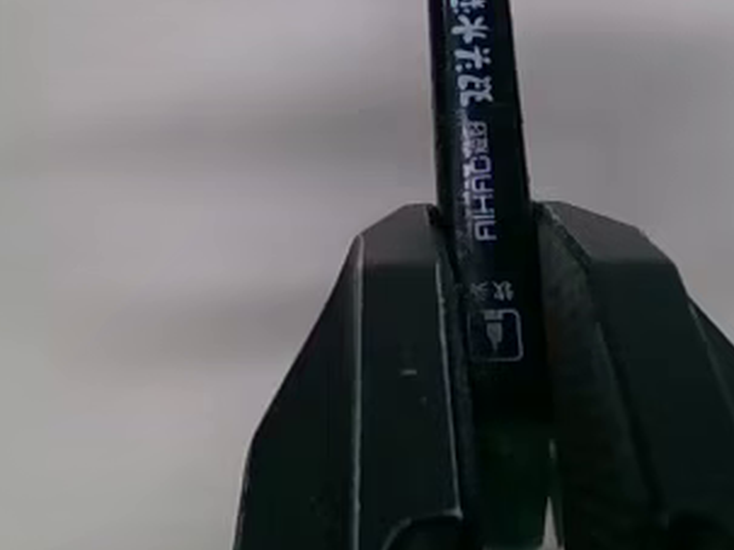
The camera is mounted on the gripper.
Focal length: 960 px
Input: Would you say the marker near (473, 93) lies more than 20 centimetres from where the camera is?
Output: No.
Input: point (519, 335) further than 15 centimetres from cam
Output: No.
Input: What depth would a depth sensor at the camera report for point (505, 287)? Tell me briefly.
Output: The camera sees point (505, 287) at a depth of 9.1 centimetres.
